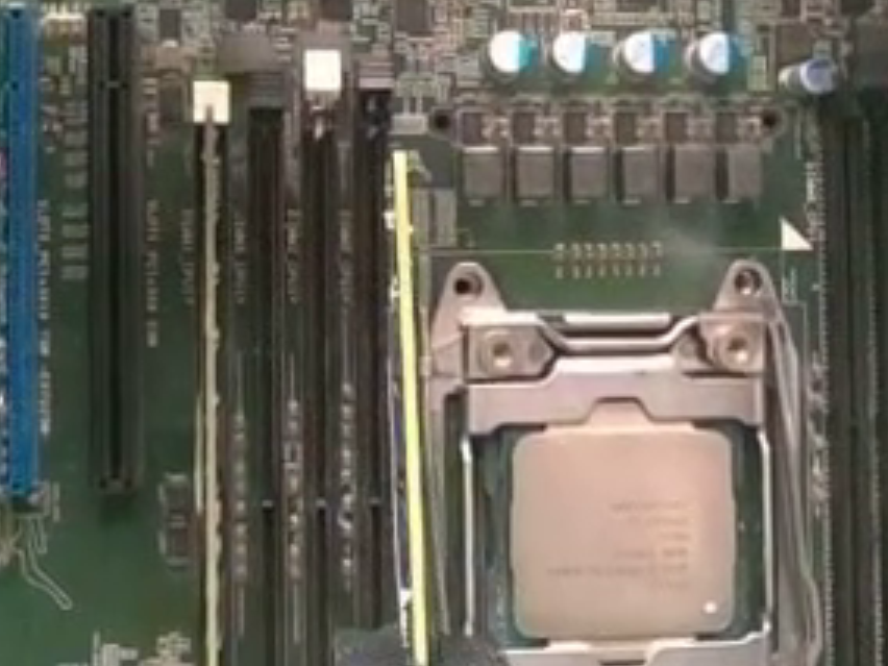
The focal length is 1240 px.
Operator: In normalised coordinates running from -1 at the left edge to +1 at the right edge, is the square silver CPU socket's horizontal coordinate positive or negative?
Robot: Positive.
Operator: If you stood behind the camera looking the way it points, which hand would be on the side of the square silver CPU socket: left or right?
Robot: Right.
